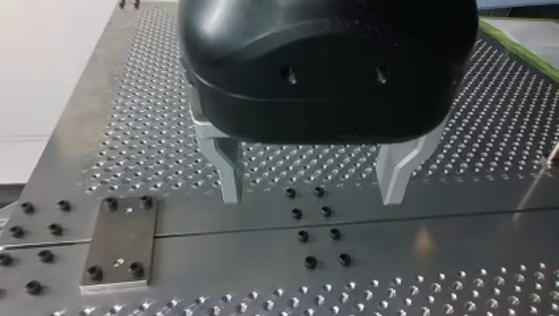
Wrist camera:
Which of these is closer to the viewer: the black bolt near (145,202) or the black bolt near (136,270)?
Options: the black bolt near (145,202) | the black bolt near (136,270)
the black bolt near (136,270)
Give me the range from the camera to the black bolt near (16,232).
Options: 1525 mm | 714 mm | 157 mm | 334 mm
334 mm
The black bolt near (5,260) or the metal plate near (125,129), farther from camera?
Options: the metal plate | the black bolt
the metal plate
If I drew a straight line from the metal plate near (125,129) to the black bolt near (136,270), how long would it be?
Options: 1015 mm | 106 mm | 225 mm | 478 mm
225 mm
